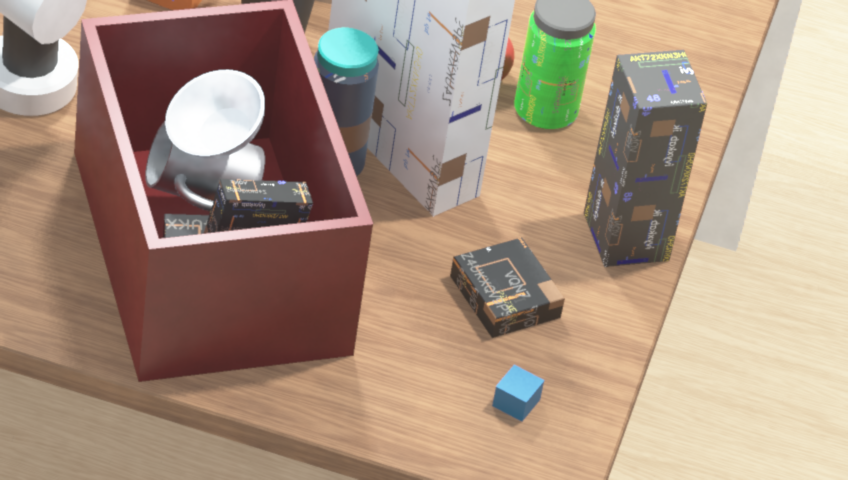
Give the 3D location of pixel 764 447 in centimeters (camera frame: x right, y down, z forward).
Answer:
(39.8, 24.3, 380.1)

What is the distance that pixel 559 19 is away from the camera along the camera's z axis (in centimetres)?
312.1

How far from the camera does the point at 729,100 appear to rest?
327.0 centimetres

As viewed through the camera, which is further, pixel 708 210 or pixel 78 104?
pixel 708 210

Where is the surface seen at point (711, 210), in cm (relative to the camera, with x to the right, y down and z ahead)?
(35.3, -3.6, 399.5)

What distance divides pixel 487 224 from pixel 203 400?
0.363 metres

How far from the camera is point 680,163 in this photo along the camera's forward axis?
300.1cm

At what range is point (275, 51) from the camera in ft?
10.067

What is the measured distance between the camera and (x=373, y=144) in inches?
123.85

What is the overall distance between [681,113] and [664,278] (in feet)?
0.647

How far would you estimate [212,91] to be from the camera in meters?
2.989

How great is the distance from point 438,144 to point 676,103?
239 millimetres

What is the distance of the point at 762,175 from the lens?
413.2cm

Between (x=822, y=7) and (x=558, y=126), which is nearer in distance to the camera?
(x=558, y=126)

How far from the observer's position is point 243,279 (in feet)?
9.348

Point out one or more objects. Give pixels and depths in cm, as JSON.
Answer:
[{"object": "box", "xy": [507, 287], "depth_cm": 300.8}]

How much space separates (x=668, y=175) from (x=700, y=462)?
2.731ft
